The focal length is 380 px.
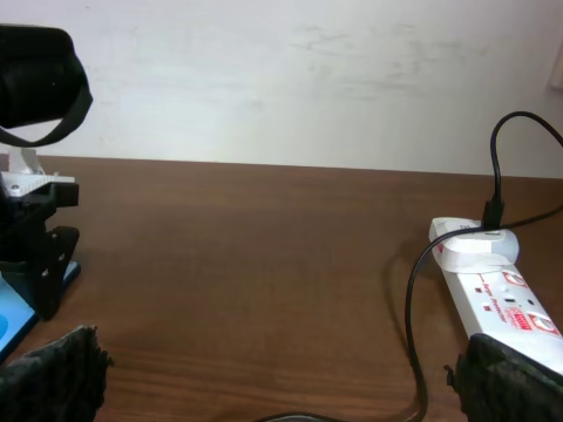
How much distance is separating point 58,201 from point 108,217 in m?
0.149

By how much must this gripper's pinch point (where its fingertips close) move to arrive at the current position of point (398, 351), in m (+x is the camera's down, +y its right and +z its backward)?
(0.077, 0.092, -0.207)

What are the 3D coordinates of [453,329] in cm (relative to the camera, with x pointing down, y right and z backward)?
(10.1, 14.6, -32.2)

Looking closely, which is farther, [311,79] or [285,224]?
[311,79]

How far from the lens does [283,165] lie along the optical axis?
0.632 m

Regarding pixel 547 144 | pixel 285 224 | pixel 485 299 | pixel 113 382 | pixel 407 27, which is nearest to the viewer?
pixel 113 382

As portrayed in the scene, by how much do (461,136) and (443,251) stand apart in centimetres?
30.5

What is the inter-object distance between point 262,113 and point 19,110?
0.375 metres

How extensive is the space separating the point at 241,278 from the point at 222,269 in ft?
0.083

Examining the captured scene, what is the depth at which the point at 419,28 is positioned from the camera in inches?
20.40

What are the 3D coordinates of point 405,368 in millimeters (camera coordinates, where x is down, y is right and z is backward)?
(120, 94, -287)

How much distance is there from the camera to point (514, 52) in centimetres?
52.0

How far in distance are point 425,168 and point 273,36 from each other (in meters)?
0.312

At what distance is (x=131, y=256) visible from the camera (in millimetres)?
407

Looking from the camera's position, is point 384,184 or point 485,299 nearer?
point 485,299

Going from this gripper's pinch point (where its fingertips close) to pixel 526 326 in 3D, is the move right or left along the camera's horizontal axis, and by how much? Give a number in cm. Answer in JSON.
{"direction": "right", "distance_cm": 18.8}

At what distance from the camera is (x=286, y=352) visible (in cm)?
30.0

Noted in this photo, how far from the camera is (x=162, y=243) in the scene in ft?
1.412

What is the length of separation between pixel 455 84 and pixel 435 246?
0.963 ft

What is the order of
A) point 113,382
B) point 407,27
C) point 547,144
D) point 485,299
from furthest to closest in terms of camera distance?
point 547,144, point 407,27, point 485,299, point 113,382

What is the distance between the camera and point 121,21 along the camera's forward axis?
21.54 inches

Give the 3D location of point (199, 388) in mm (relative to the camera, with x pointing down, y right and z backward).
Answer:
(127, -58, -271)

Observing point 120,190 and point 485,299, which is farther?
point 120,190

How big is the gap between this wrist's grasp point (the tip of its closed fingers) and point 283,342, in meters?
0.225

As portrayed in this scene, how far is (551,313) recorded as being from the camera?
0.341 meters

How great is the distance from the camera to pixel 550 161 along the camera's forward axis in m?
0.591

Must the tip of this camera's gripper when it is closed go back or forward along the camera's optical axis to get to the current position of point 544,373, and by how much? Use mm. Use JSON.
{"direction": "back", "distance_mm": 26}
